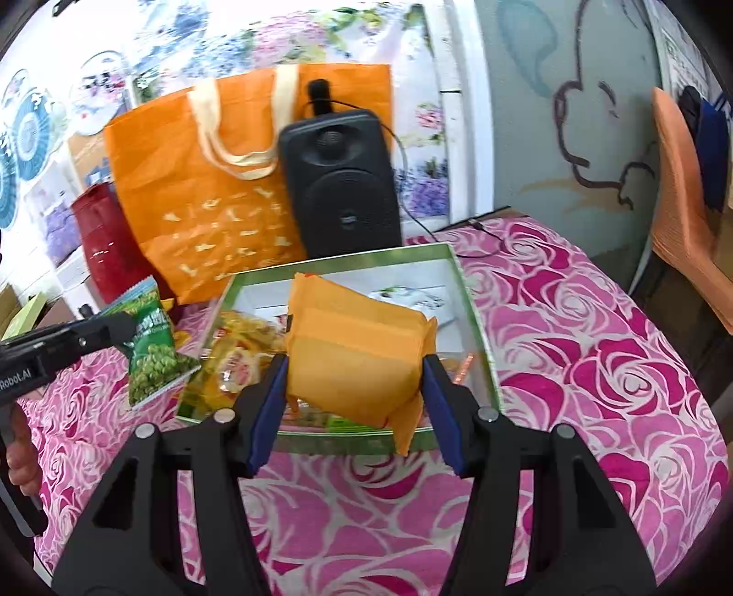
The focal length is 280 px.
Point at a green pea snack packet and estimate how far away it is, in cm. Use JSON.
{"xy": [154, 349], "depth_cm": 14.2}
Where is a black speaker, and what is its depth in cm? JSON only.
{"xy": [344, 184], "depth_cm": 29.1}
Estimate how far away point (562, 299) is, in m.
0.290
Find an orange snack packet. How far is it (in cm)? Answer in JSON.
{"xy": [358, 353], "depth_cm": 11.4}
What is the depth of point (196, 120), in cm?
27.5
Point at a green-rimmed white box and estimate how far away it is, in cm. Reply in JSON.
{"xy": [468, 305], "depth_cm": 24.6}
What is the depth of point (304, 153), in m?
0.273
